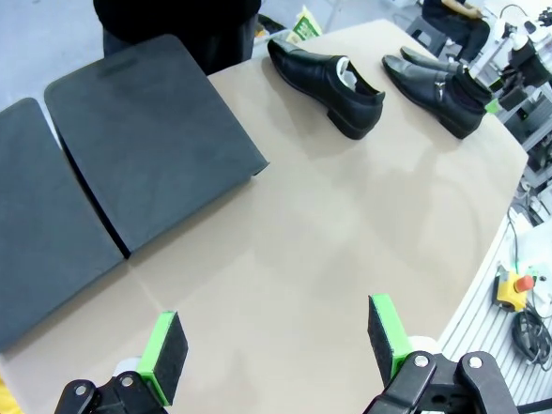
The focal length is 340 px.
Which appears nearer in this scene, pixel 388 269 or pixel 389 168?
pixel 388 269

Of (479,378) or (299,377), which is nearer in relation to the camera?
(479,378)

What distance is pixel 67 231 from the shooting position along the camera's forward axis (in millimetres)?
325

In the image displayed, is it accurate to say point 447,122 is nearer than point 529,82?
No

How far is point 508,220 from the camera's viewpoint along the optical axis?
827mm

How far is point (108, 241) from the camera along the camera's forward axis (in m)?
0.343

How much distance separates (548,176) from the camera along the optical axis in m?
2.073

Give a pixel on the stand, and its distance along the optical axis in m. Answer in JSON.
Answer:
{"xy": [152, 136], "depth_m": 0.395}

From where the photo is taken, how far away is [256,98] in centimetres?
59.0

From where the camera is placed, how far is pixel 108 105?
0.378 meters

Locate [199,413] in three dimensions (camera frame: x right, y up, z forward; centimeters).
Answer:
(-9.0, -24.3, 34.3)

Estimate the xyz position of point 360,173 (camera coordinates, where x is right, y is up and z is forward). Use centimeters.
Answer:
(14.4, 5.8, 57.0)

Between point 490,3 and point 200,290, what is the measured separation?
9.177ft

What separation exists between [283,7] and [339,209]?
2459 millimetres

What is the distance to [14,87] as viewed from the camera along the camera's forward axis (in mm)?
1488

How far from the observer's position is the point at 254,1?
24.12 inches

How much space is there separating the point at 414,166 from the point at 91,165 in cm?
54.9

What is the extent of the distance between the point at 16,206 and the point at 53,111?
0.410 feet
